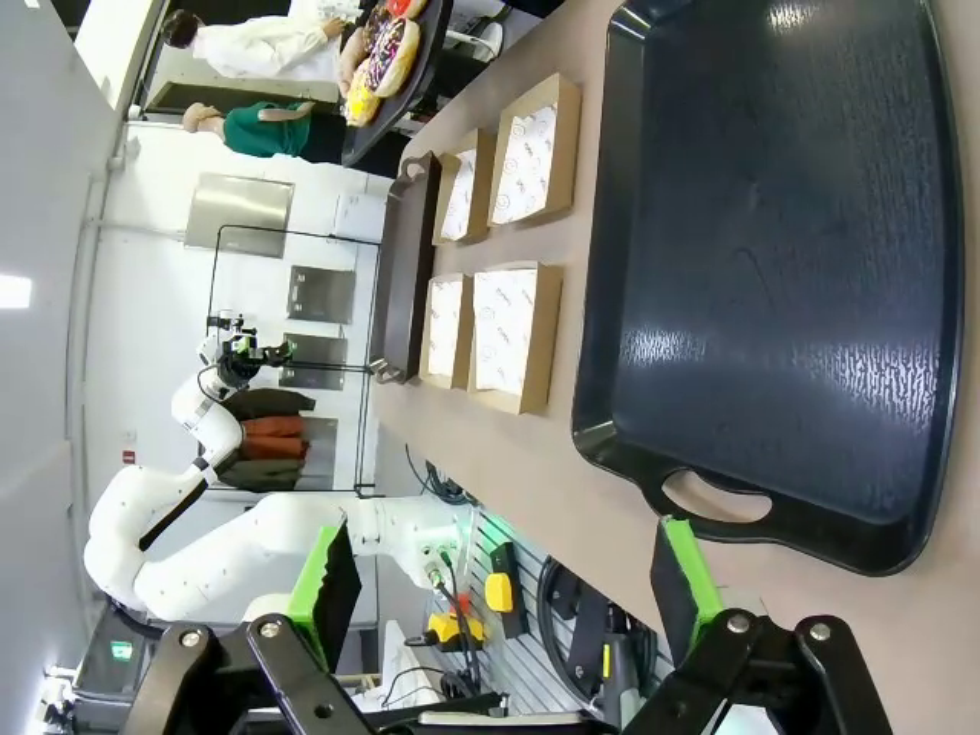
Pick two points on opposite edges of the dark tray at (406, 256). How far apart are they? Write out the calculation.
True span: about 40.3 cm
Opposite edges: (394, 380), (416, 159)
Span in pixels = sqrt((416 - 394)^2 + (380 - 159)^2) = 222 px
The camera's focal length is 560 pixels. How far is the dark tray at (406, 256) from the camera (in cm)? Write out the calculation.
Depth = focal length * true span / span in pixels = 560 * 40.3 / 222 = 101.7 cm
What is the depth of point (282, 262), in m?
3.766
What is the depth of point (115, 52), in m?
2.726
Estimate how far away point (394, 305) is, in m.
0.998
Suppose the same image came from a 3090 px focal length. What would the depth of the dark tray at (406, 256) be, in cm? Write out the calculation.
Depth = focal length * true span / span in pixels = 3090 * 40.3 / 222 = 560.9 cm
